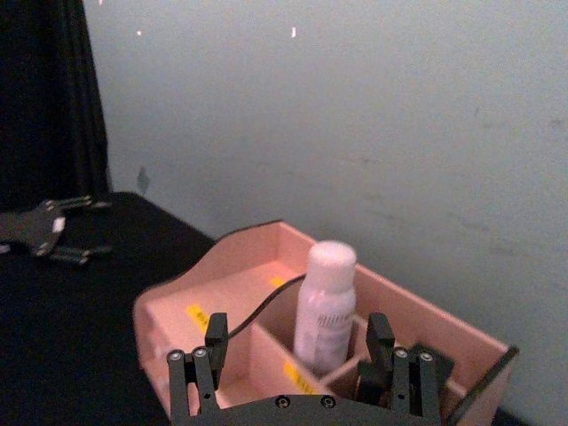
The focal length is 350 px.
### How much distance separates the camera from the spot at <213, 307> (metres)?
Roughly 0.359 m from the viewpoint.

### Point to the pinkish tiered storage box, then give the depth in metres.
<214, 303>, 0.366 m

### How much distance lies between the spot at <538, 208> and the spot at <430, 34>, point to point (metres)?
The distance is about 0.189 m.

